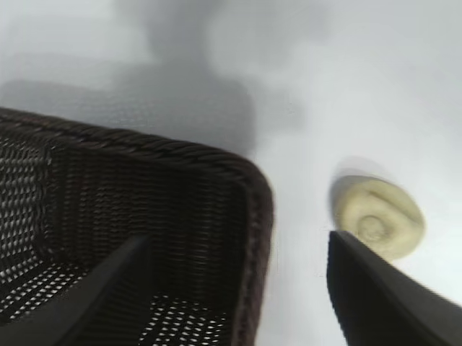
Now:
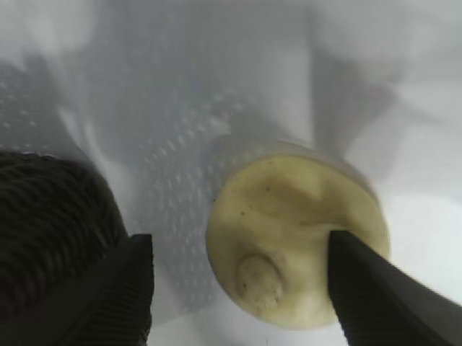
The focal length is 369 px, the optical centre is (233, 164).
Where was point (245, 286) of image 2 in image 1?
[363, 229]
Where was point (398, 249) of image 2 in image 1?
[428, 239]
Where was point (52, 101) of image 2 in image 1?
[247, 138]
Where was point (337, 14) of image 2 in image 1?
[412, 124]
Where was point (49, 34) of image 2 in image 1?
[262, 106]
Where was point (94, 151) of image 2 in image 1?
[263, 167]
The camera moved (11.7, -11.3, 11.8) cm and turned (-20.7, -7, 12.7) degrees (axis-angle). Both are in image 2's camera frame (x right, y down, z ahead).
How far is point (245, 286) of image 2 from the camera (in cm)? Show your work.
Match in image 1: (363, 229)
Lens distortion: small
With the camera's turn undone = (363, 229) rotated by (20.7, 7, -12.7) degrees = (416, 57)
Shift in y = 57 - 286 = -229 px
Pixels from centre = 57 - 164 = -107 px
Depth = (focal length × move down - pixels from centre × move ahead) / shift = (369 × (-11.3) - (-107) × 11.8) / (-229) = (-4169.7 - (-1262.6)) / (-229) = -2907.1 / (-229) = 12.7 cm
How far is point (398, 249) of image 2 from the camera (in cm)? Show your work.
Match in image 1: (428, 239)
Lens distortion: small
With the camera's turn undone = (428, 239) rotated by (20.7, 7, -12.7) degrees = (491, 51)
Shift in y = 51 - 249 = -198 px
Pixels from centre = 51 - 164 = -113 px
Depth = (focal length × move down - pixels from centre × move ahead) / shift = (369 × (-11.3) - (-113) × 11.8) / (-198) = (-4169.7 - (-1333.4)) / (-198) = -2836.3 / (-198) = 14.3 cm
